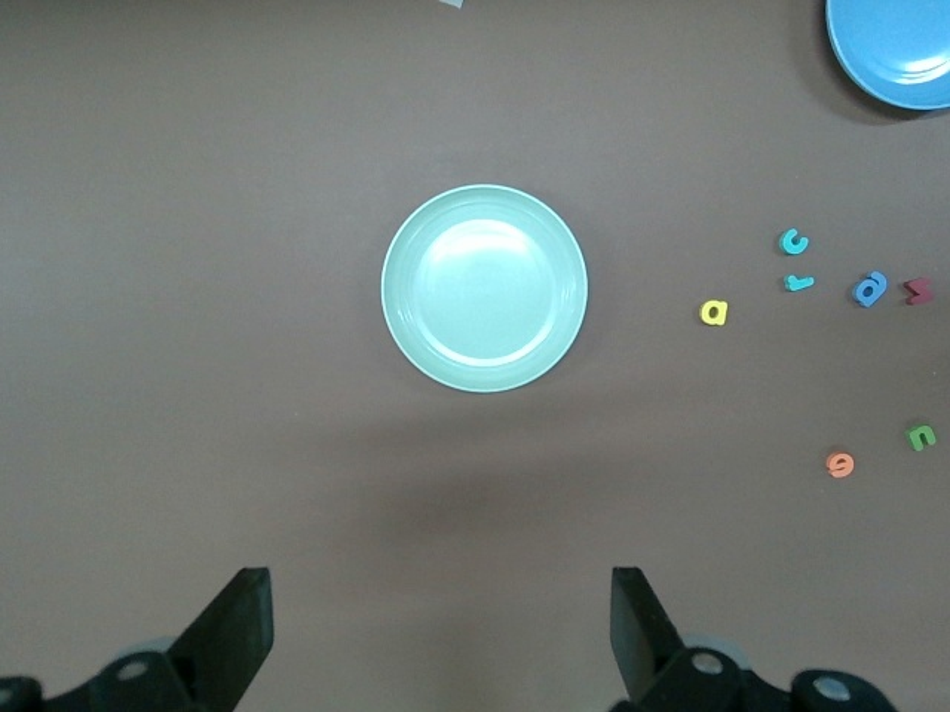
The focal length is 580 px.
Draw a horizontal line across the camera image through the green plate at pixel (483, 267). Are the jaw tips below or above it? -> Below.
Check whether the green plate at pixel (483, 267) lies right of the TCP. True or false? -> True.
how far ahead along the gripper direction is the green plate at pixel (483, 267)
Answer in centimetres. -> Roughly 41.5 cm.
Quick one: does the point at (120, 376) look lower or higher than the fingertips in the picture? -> Higher.
